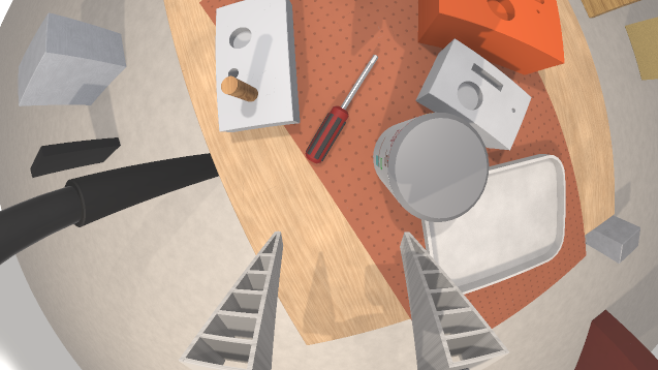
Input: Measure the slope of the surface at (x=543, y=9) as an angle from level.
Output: 1°.
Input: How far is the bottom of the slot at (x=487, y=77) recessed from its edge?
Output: 1.4 cm.
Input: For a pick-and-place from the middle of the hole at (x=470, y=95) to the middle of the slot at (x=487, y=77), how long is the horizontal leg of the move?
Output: 2.9 cm.
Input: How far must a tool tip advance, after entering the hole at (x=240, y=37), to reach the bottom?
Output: 1.1 cm.
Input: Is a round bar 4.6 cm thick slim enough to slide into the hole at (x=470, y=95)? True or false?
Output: False.
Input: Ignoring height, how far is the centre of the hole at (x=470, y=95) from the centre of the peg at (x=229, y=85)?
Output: 20.4 cm.
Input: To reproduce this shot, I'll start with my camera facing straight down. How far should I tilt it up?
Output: 11°.
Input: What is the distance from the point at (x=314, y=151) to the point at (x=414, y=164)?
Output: 11.8 cm.
